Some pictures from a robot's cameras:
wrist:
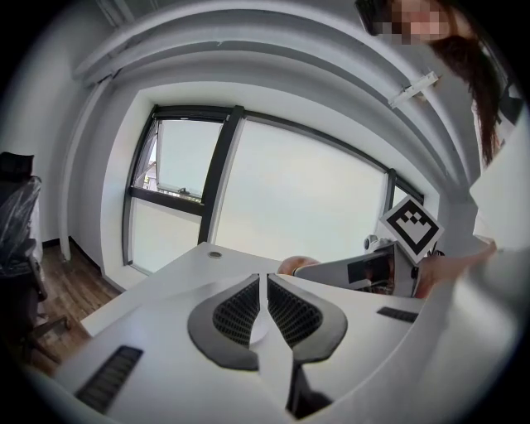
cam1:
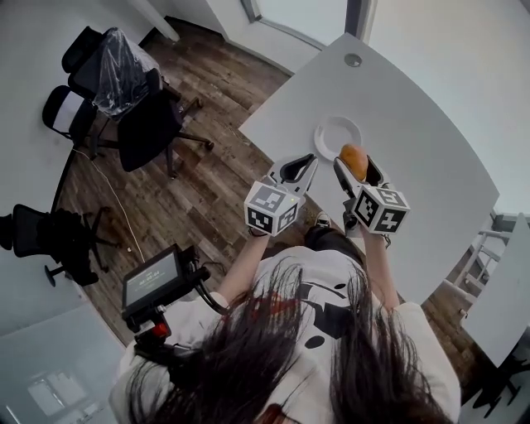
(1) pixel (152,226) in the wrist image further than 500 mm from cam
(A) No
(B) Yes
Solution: B
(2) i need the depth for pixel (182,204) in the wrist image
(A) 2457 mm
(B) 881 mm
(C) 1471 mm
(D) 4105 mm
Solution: B
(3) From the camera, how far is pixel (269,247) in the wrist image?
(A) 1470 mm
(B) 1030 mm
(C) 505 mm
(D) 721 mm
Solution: B
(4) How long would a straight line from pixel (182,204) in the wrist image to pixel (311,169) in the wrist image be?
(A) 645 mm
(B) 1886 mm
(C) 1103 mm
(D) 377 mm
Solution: C
